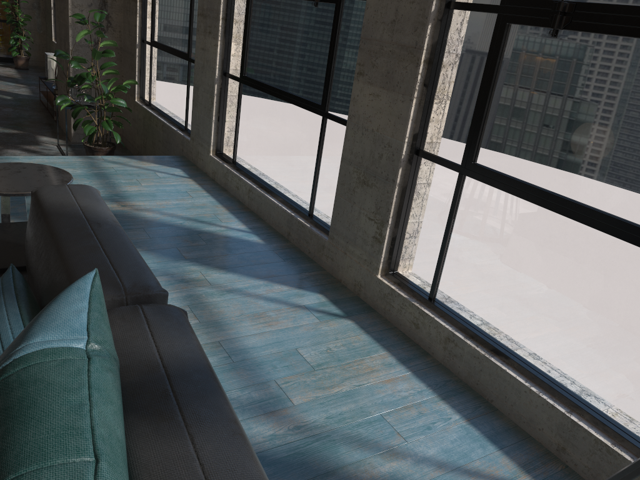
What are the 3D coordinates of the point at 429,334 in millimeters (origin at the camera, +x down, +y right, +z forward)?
(421, 488, 2464)

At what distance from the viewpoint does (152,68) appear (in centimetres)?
578

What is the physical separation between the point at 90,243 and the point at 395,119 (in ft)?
5.10

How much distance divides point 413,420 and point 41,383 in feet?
5.02

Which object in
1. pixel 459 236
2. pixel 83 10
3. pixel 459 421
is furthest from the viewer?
pixel 83 10

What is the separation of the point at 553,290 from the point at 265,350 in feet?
3.78

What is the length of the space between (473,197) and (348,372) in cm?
88

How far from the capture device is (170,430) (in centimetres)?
86

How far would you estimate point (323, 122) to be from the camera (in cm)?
315

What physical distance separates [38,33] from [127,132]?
21.6 ft

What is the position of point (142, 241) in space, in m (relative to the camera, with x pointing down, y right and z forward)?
(0.01, -1.01, 3.14)

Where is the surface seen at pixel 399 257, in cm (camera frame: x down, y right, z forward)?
(9, 39, 271)

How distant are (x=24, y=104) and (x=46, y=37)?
4.14 meters

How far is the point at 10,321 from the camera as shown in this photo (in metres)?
1.24

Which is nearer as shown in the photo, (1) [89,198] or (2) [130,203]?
(1) [89,198]

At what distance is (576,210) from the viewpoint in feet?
6.20

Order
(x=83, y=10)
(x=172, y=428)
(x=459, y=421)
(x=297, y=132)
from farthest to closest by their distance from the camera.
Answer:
(x=83, y=10), (x=297, y=132), (x=459, y=421), (x=172, y=428)

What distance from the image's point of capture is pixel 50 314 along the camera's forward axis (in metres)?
0.90

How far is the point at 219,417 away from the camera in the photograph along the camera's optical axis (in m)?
0.91

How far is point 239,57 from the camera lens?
13.2 feet

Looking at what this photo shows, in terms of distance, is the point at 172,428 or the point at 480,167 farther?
the point at 480,167

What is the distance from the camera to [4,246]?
1.99 metres

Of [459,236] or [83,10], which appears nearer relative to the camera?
[459,236]
